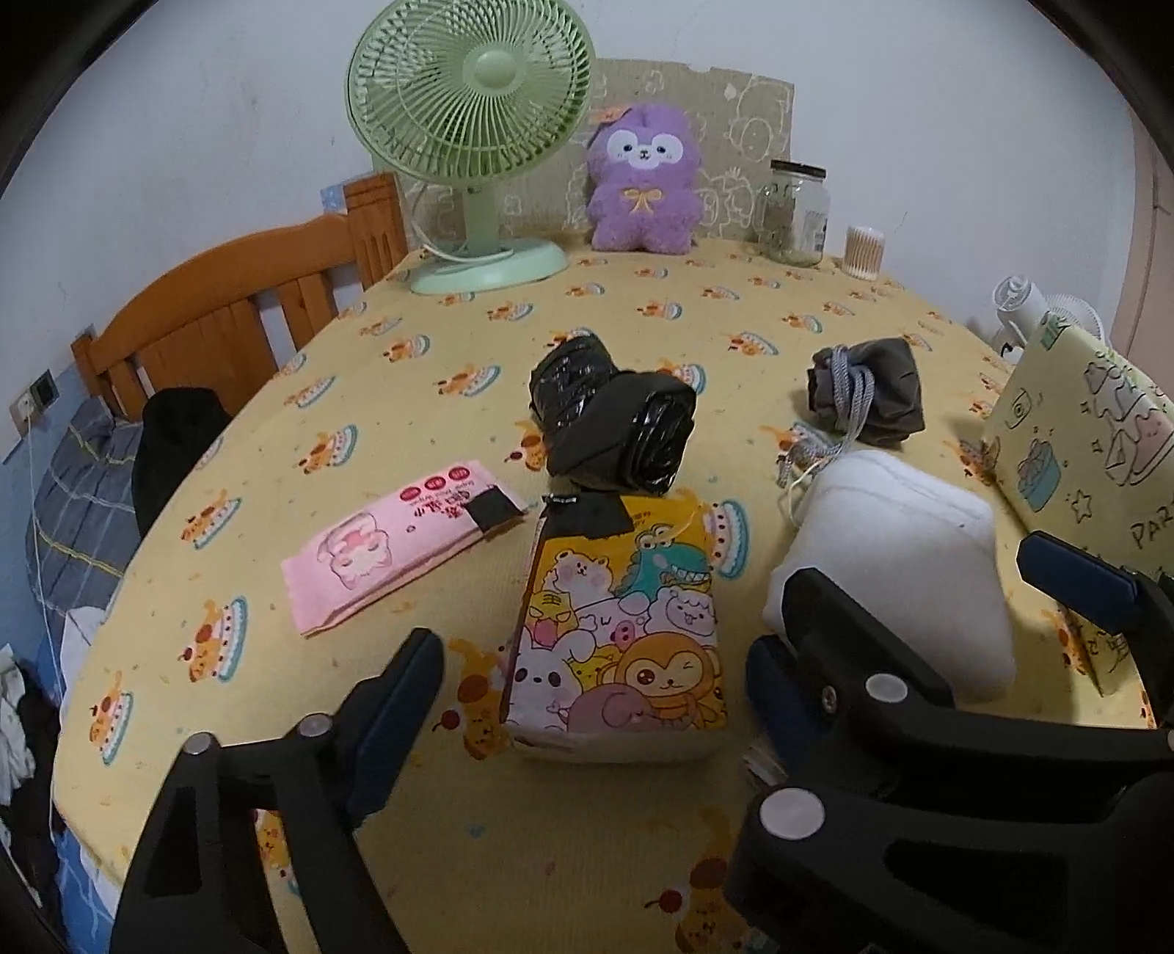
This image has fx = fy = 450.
### If the arms must not cross, with one working from the image's left and the other from its right, which object goes to the right arm, the pink wipes pack at (397, 544) or the black bag roll?
the black bag roll

### If I stand where the camera is, which way do I move my hand to go from the pink wipes pack at (397, 544) to the black bag roll, left or right?
right

### Scanning this photo from bottom to top, which of the black bag roll or the cartoon tissue pack at (624, 624) do you reach last?
the black bag roll

